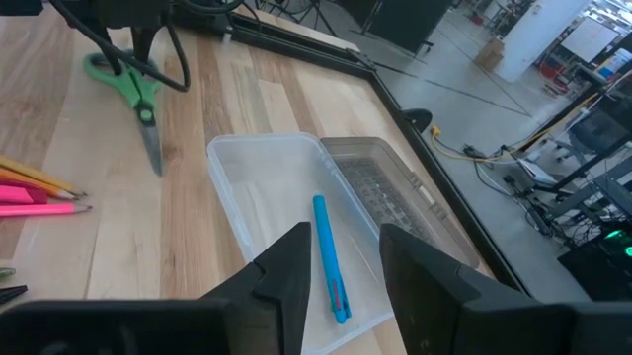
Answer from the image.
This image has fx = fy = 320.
1. How far are the fingers' ends from the yellow pencil at (10, 164), in cm? Format: JSON
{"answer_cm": 26.4}
2. Teleop question: on the wrist feed, do I drive up or down to aim at the blue pen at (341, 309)? Format: JSON
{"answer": "down"}
3. From the tips of the fingers, how far forward along the approach axis is the blue pen, in cm? Format: JSON
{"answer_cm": 11.8}
